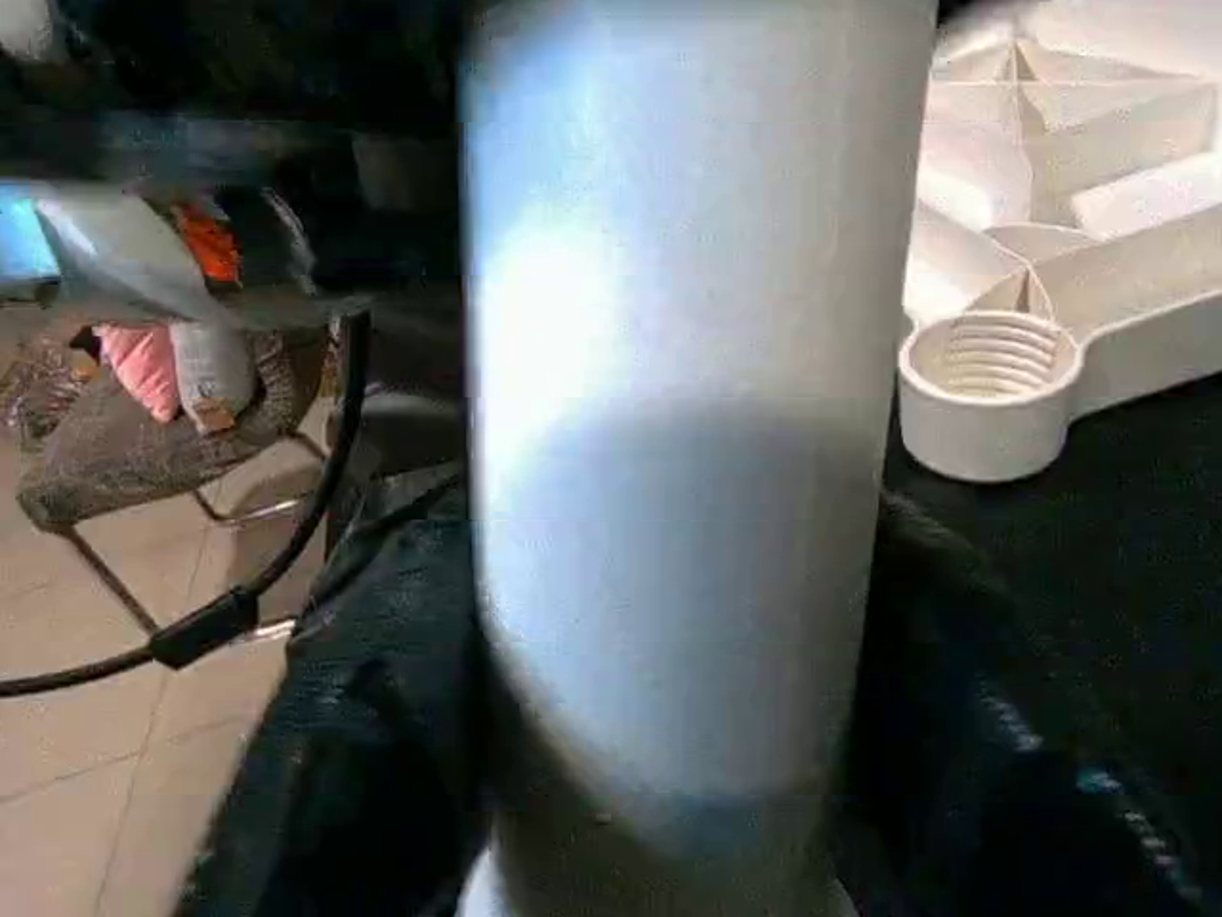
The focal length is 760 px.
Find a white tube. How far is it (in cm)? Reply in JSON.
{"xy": [694, 167], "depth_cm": 5.7}
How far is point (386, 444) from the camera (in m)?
0.373
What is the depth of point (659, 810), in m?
0.073
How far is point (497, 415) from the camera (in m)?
0.070
